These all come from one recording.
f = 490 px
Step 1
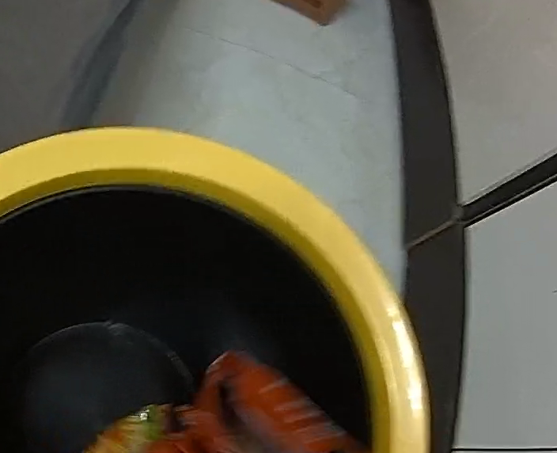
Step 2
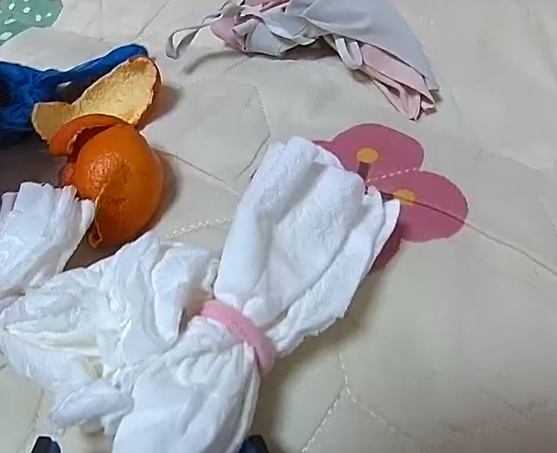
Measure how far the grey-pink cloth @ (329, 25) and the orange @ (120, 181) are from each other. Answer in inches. About 5.0 inches.
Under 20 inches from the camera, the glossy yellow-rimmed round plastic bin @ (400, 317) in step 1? Yes.
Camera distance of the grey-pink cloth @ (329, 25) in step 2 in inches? About 8.7 inches.
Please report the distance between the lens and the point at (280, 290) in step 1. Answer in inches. About 10.3 inches.
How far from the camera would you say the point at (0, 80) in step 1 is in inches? About 9.6 inches.
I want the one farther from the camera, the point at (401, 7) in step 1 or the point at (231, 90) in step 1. The point at (401, 7) in step 1.
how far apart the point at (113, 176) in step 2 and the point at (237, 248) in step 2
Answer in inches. About 2.9 inches.
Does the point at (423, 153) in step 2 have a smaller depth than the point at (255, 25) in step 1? Yes.
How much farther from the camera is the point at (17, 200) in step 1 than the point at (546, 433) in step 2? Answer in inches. 2.6 inches.
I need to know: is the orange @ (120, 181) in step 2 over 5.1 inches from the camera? Yes.
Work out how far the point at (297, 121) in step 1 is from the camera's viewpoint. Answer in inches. About 39.6 inches.
